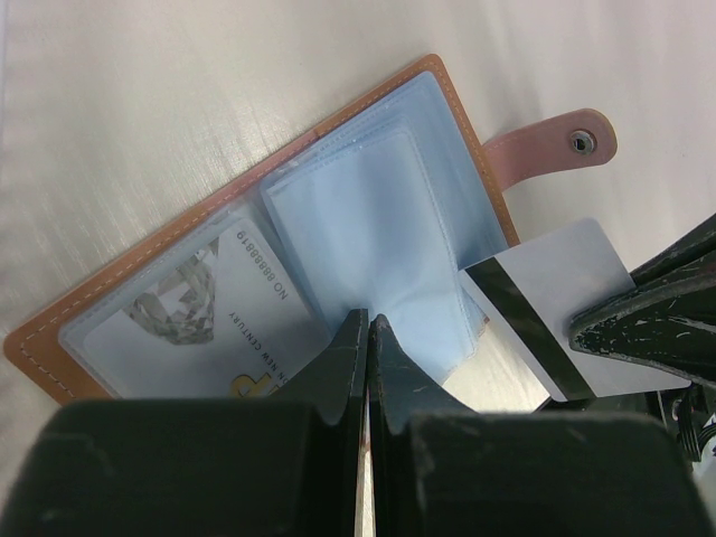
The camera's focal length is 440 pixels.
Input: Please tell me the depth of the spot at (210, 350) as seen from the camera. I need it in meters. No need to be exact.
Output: The camera is 0.12 meters from the spot at (210, 350).
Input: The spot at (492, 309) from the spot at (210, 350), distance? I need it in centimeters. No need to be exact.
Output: Looks like 11 centimeters.
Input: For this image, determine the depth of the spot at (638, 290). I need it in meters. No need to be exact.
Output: Roughly 0.14 meters from the viewpoint.
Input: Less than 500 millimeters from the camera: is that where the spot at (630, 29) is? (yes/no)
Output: yes
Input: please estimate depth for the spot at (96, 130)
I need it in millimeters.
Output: That's 110 millimeters.
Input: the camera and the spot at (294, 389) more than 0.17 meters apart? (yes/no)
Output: no
